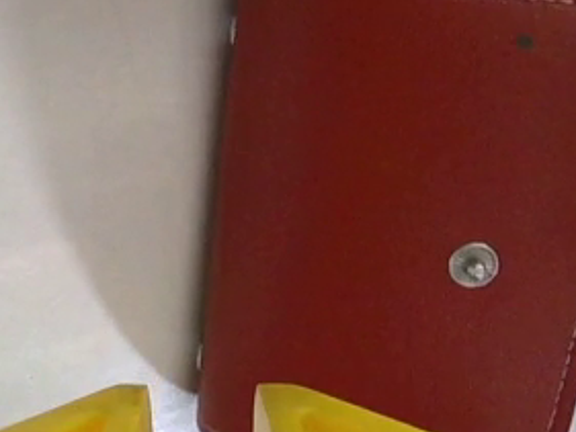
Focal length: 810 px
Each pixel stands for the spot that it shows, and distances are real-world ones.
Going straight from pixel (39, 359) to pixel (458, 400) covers 8.0 cm.
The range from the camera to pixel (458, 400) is 16.5 cm.
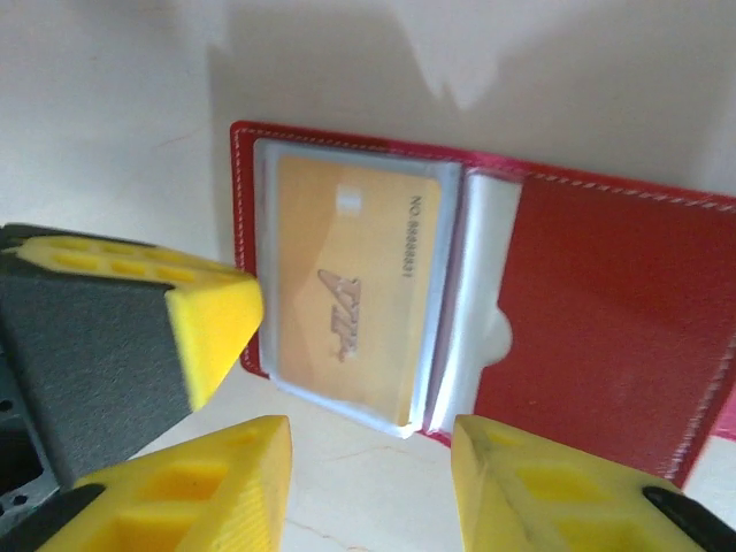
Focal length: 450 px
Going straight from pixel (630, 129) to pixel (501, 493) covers 9.2 cm.
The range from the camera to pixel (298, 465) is 21.2 cm.
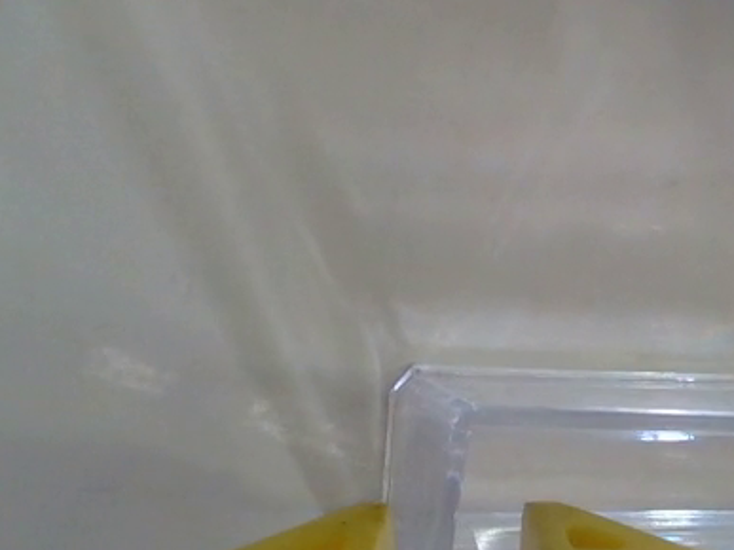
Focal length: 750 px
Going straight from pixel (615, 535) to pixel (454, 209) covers 7.9 cm.
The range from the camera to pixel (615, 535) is 7.7 cm.
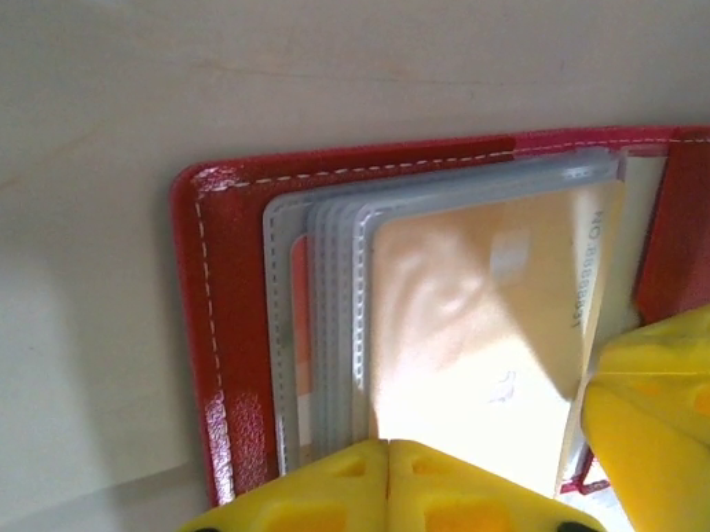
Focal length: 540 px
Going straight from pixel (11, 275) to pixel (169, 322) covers 2.1 cm.
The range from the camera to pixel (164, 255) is 7.6 cm.
